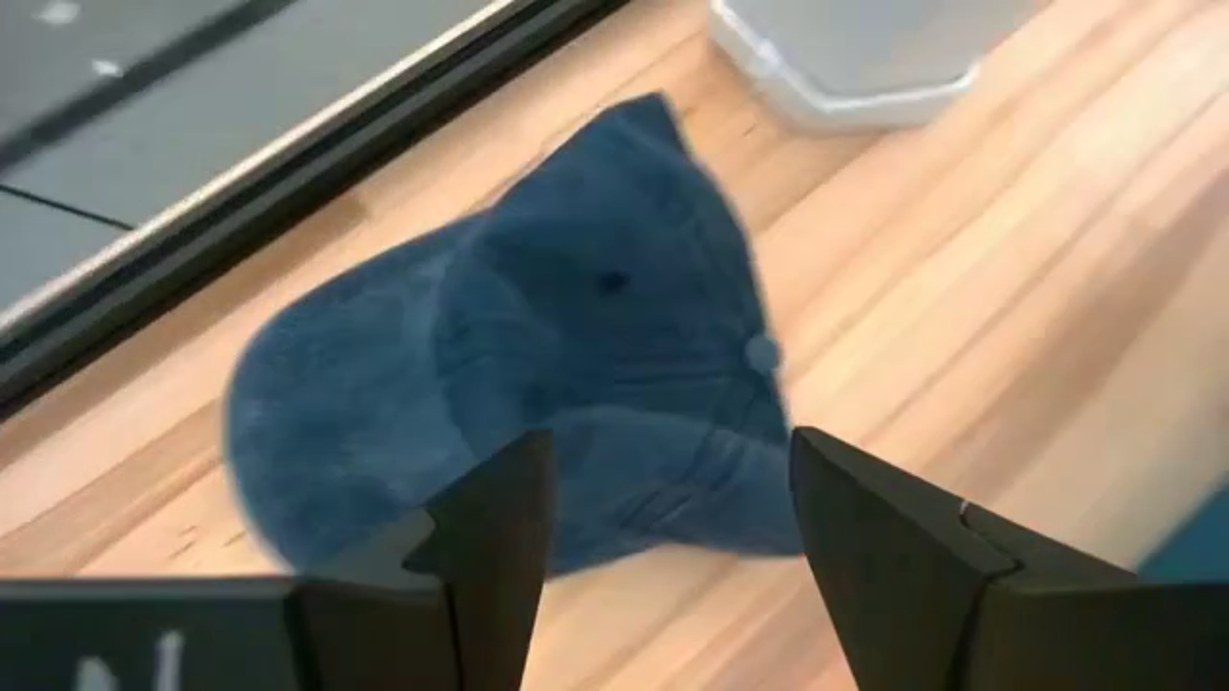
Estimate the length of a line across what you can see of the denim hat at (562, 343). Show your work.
Real size ≈ 19.5 cm
Endpoints: (233, 382), (765, 320)
Apparent size = √((765 - 233)² + (382 - 320)²) = 536 px
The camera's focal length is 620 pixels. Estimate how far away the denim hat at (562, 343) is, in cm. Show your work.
Depth = focal length × real size / apparent size = 620 × 19.5 / 536 = 22.6 cm
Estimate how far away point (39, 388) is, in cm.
23.9
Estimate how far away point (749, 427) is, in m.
0.231
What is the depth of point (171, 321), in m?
0.250
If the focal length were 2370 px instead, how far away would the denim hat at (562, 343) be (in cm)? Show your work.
Depth = focal length × real size / apparent size = 2370 × 19.5 / 536 = 86.2 cm
